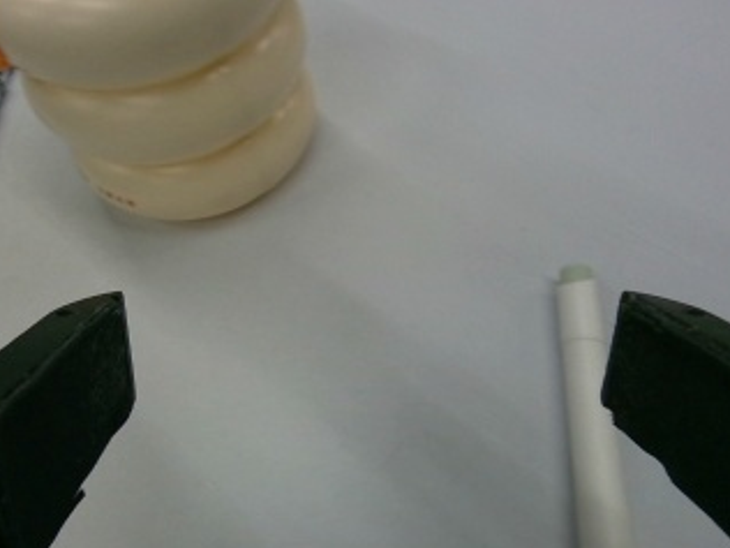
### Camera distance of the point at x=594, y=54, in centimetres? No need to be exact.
About 24 cm.

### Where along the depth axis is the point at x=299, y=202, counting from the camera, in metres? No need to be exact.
Close to 0.20 m.

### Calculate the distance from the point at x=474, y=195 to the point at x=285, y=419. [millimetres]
About 112 mm.

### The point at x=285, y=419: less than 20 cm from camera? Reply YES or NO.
YES

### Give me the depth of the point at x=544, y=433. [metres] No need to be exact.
That's 0.16 m.

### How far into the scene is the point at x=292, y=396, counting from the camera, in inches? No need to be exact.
6 in.

